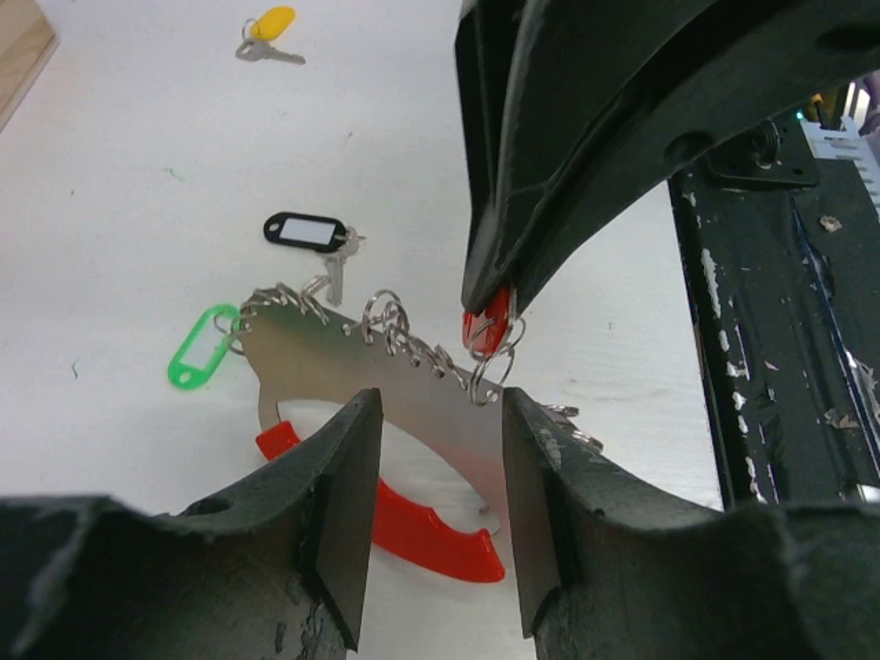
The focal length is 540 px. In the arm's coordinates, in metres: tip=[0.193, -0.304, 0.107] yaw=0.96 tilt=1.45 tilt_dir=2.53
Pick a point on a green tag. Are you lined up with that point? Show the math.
Green tag: at (205, 351)
Where the gripper would land if lowered straight down: (444, 495)
Gap right in the image ≈ -0.118 m
Gap up in the image ≈ 0.070 m
Image right, in the arm's axes = (cos(yaw), sin(yaw)) = (cos(0.96), sin(0.96)) = (0.574, 0.819)
Image up, in the arm's axes = (-sin(yaw), cos(yaw)) = (-0.819, 0.574)
Move = gap right · image right + gap up · image up = -0.118 · (0.574, 0.819) + 0.070 · (-0.819, 0.574) = (-0.125, -0.056) m
Goal = tip + move = (0.193, -0.304) + (-0.125, -0.056) = (0.068, -0.360) m
Length of the move = √((-0.125)² + (-0.056)²) = 0.137 m
Lined up (within 0.02 m)? 0.137 ≥ 0.02, so no
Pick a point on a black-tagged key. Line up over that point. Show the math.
Black-tagged key: at (310, 230)
Where the gripper would land if lowered straight down: (444, 495)
Gap right in the image ≈ -0.075 m
Gap up in the image ≈ 0.146 m
Image right, in the arm's axes = (cos(yaw), sin(yaw)) = (cos(0.96), sin(0.96)) = (0.574, 0.819)
Image up, in the arm's axes = (-sin(yaw), cos(yaw)) = (-0.819, 0.574)
Move = gap right · image right + gap up · image up = -0.075 · (0.574, 0.819) + 0.146 · (-0.819, 0.574) = (-0.163, 0.022) m
Goal = tip + move = (0.193, -0.304) + (-0.163, 0.022) = (0.030, -0.282) m
Length of the move = √((-0.163)² + 0.022²) = 0.164 m
Lined up before the move (within 0.02 m)? 0.164 ≥ 0.02, so no
